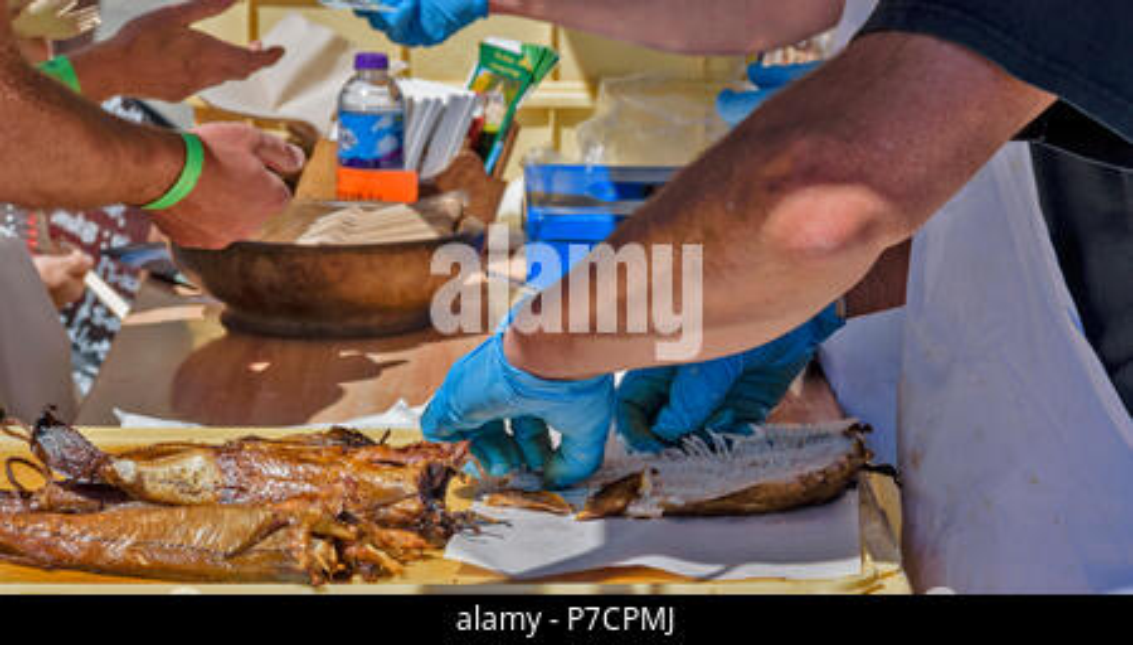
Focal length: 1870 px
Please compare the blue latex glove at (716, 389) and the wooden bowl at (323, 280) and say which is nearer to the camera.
the blue latex glove
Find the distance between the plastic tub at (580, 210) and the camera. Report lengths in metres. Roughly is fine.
2.23 metres
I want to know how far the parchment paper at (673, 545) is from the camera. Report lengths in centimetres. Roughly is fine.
154 centimetres
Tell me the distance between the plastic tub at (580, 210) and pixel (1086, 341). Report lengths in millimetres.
880 millimetres
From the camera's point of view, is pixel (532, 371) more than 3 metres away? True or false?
false
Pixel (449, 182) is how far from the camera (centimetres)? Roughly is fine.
242 centimetres
